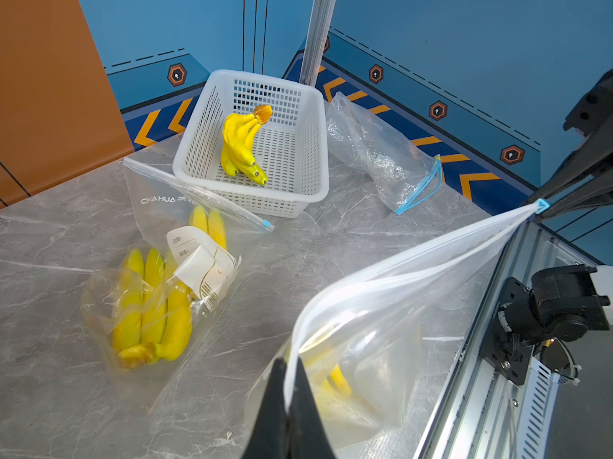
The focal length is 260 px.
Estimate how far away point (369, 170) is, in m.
0.580
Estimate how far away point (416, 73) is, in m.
0.668
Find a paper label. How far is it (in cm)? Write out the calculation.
Position in the image: (208, 266)
Endpoints: (167, 244), (228, 286)
Apparent size = sqrt((228 - 167)^2 + (286 - 244)^2) = 74 px
True size ≈ 9.2 cm
Depth = focal length * true size / apparent size = 260 * 9.2 / 74 = 32.3 cm
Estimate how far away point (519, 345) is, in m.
0.451
